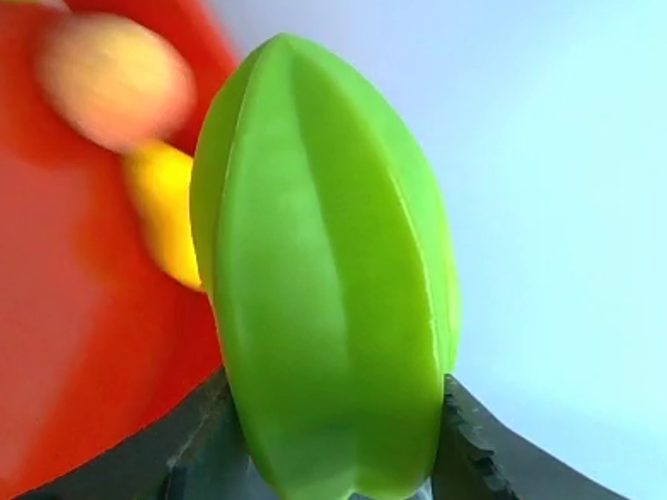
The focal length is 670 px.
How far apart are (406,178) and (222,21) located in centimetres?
35.7

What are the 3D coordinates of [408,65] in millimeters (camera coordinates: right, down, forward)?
(47, -113, 420)

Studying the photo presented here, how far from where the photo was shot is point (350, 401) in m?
0.118

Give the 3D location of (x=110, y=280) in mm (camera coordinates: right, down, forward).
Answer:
(-129, 18, 386)

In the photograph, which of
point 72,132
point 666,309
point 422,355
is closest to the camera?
point 422,355

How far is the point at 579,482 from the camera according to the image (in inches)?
3.33

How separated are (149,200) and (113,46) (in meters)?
0.089

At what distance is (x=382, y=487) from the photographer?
0.133 metres

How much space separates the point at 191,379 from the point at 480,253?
247 millimetres

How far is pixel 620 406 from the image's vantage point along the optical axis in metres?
0.609

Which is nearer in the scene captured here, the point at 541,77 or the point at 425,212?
the point at 425,212

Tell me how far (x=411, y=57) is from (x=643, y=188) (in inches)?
6.83

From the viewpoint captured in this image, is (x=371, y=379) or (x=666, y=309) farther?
(x=666, y=309)

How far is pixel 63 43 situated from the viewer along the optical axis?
0.348 metres

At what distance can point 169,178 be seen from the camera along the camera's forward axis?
0.396 metres

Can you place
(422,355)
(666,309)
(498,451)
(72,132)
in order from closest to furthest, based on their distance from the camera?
(498,451)
(422,355)
(72,132)
(666,309)

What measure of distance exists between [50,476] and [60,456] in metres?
0.011

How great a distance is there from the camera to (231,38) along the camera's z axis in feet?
1.456

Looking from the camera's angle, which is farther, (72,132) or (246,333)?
(72,132)

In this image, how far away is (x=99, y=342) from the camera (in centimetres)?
37.2

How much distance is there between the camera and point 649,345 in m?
0.537

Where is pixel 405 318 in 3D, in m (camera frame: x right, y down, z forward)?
(0.012, 0.012, 0.113)

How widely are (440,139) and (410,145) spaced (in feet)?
1.101
